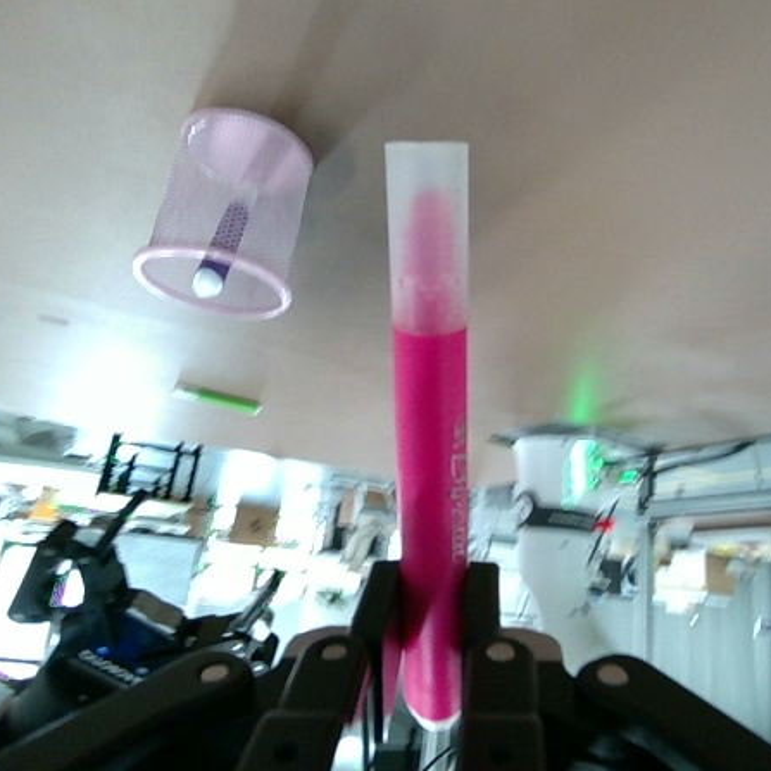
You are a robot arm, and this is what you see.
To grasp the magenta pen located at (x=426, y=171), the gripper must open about 0.014 meters.
